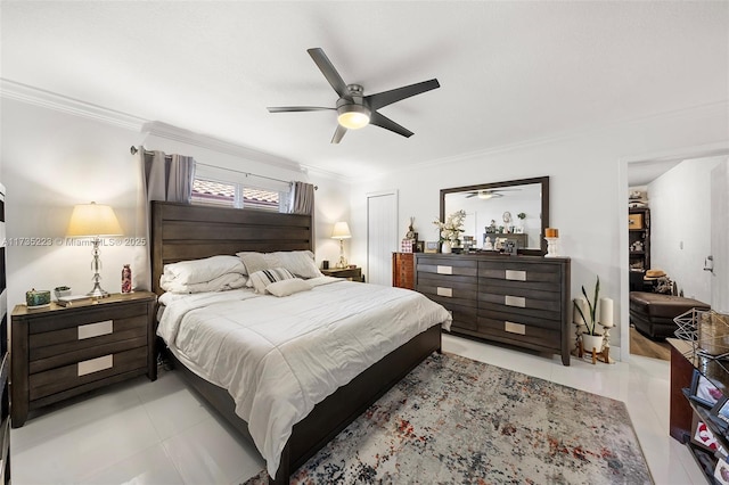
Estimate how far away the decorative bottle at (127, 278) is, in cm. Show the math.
Edge pixels: (126, 264), (126, 293)
Actual span ≈ 27.9 cm
Span in pixels = 293 - 264 = 29 px
Focal length ≈ 270 px
Distance = focal length × actual span / span in pixels = 270 × 27.9 / 29 = 259.8 cm
